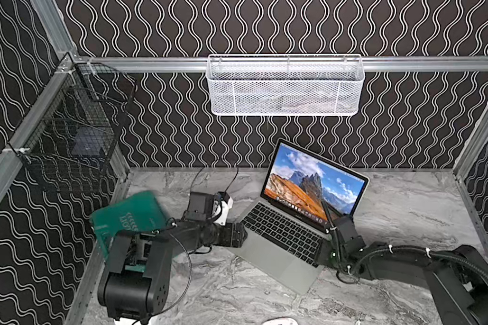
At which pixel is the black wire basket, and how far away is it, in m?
(77, 130), 0.990 m
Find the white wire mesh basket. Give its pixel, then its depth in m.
(273, 85), 1.042 m
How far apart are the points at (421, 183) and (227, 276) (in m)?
0.724
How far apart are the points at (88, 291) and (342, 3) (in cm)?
100.3
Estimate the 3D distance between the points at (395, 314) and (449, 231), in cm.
33.2
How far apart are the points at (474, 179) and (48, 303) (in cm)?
132.0
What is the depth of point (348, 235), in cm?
79.0
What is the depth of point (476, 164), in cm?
119.3
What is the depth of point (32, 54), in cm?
81.4
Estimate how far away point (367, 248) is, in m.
0.747
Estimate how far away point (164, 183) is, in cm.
120.0
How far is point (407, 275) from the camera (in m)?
0.606
